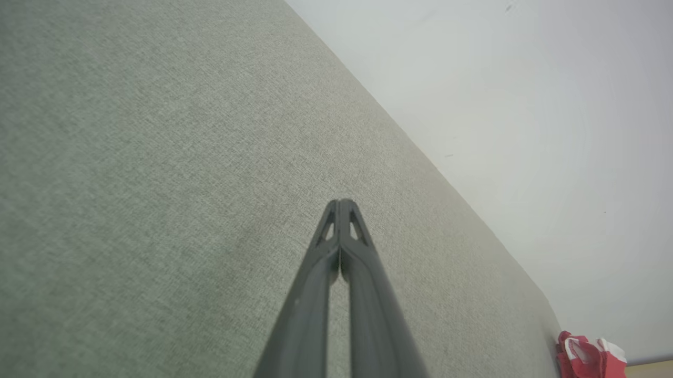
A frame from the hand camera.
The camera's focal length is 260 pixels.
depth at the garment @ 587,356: 35.1 cm
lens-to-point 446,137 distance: 59.3 cm
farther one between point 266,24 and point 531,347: Point 531,347
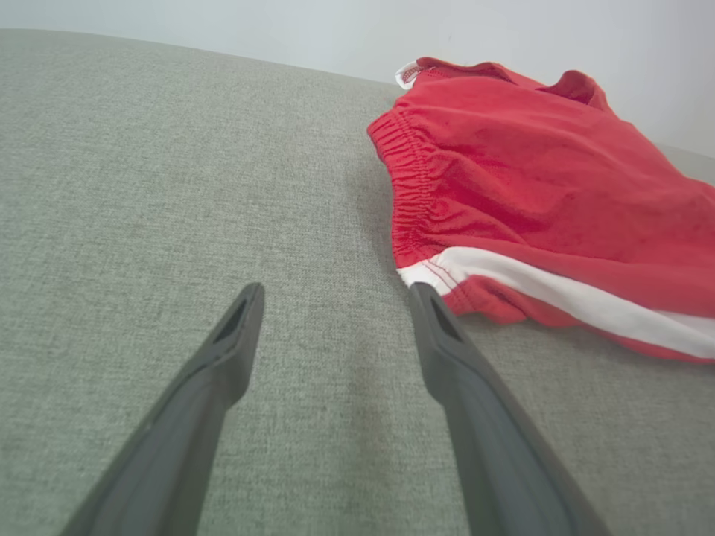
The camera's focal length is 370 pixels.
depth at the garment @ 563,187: 16.7 cm
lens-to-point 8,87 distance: 20.9 cm
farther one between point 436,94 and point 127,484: Point 436,94
